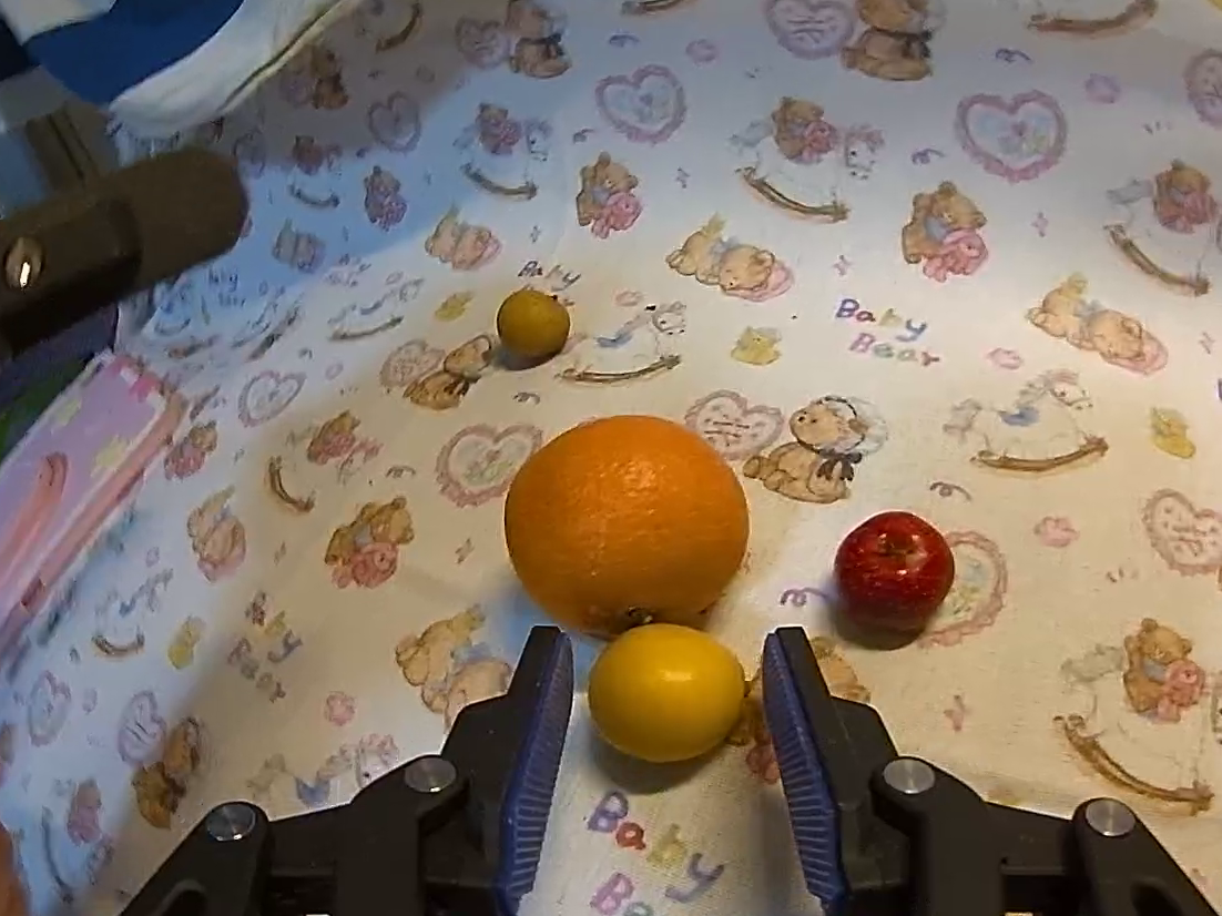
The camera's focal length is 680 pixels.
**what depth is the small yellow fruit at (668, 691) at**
Close to 12.1 cm.

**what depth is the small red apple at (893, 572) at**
Close to 13.4 cm.

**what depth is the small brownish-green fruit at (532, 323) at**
Close to 21.8 cm.

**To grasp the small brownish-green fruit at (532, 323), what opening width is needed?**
About 2.5 cm across.

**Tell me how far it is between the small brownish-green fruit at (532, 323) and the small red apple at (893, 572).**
Estimated: 14.2 cm.

